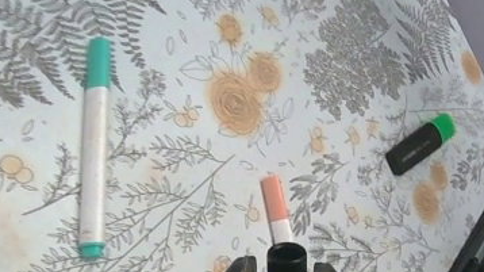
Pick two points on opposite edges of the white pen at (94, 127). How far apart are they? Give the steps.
Physical span ≈ 12.4 cm
Opposite edges: (90, 259), (98, 37)
Span in the image = √((98 - 90)² + (259 - 37)²) = 222 px
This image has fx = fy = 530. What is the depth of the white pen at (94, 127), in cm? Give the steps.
Distance = focal length × physical span / span in the image = 530 × 12.4 / 222 = 29.6 cm
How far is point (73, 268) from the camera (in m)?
0.268
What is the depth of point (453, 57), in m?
0.591
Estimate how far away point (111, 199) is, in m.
0.290
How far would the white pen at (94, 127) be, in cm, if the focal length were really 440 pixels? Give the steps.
Distance = focal length × physical span / span in the image = 440 × 12.4 / 222 = 24.6 cm
